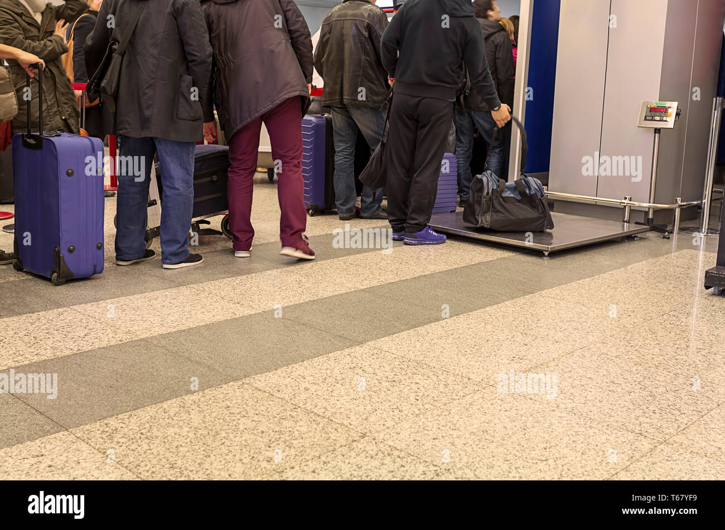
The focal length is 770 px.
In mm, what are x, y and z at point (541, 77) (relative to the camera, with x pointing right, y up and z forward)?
(1607, 1679, 6887)

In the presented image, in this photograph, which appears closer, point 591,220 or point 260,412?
point 260,412

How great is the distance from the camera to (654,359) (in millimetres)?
2932

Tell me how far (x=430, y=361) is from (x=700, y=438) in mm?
966

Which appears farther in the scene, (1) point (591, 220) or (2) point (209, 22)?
(1) point (591, 220)

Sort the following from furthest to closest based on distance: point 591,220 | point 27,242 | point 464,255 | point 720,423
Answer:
point 591,220 → point 464,255 → point 27,242 → point 720,423

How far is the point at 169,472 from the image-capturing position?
1.97 m

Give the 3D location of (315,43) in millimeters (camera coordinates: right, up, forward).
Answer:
(-543, 2588, 8961)

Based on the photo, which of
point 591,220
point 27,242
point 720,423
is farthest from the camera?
point 591,220

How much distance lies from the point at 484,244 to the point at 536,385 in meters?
2.60

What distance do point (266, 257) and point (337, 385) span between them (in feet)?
7.06

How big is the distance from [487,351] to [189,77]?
2.17 metres

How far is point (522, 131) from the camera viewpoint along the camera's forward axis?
5.20 metres

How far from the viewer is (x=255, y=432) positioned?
87.7 inches

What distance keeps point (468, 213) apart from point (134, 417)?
333 cm

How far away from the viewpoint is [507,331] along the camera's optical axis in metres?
3.24

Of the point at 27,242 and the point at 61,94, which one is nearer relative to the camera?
the point at 27,242

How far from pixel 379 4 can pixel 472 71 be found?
387 inches

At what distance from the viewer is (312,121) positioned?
6125mm

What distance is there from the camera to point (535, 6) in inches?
259

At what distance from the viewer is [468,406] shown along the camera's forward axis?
244 centimetres

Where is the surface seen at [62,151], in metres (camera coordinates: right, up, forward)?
(-1.44, 0.55, 3.69)
